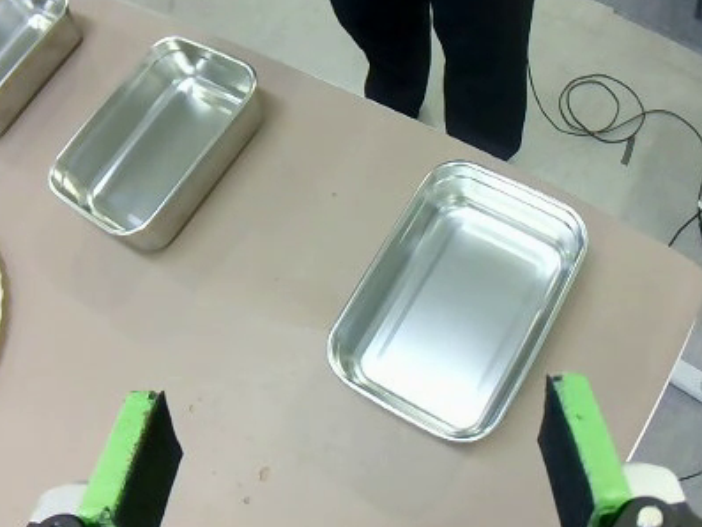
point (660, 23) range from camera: 160.6 centimetres
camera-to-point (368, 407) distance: 45.6 centimetres
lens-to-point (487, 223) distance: 49.0 centimetres
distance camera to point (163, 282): 51.8 centimetres
